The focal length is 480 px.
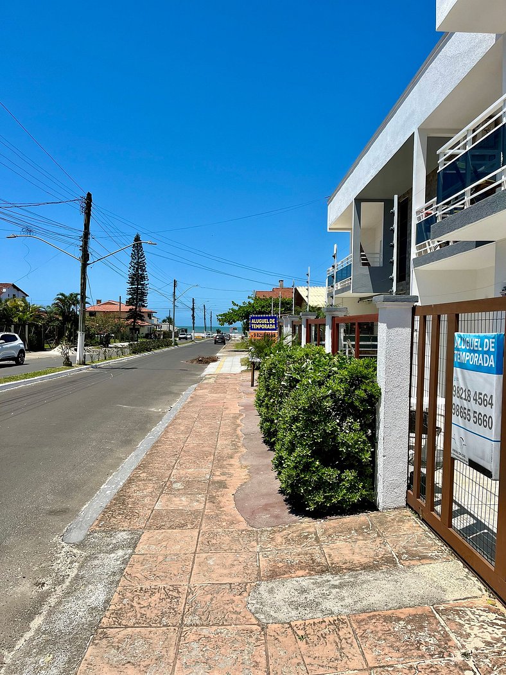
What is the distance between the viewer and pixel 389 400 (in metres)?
4.60

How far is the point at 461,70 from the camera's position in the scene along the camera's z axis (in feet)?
30.6

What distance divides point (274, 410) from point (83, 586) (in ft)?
12.7

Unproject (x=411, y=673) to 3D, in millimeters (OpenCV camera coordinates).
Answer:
(855, 1814, 2594)

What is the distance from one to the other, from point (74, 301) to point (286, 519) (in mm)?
45706

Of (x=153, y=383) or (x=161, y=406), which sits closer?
(x=161, y=406)

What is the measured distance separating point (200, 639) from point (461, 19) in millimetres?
9217

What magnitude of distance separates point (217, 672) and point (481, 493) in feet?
9.90

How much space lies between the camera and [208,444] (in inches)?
322

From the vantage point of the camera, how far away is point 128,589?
11.8ft

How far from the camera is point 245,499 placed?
5.52m

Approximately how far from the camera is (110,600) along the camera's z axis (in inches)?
137

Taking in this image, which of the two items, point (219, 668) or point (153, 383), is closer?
point (219, 668)

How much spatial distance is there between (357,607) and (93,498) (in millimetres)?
3629

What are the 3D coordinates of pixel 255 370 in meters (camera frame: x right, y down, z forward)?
(0.12, 1.37, 20.14)

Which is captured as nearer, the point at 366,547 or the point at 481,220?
the point at 366,547

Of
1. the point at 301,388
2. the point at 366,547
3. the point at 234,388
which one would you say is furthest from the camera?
the point at 234,388

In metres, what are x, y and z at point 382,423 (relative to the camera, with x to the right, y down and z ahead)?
(1.25, 0.83, 4.63)

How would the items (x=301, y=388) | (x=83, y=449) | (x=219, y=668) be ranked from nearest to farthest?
(x=219, y=668) → (x=301, y=388) → (x=83, y=449)

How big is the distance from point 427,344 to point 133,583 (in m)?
4.90

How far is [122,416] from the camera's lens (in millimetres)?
11180

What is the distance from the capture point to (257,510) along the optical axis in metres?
5.18

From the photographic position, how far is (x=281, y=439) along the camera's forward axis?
5.25 m
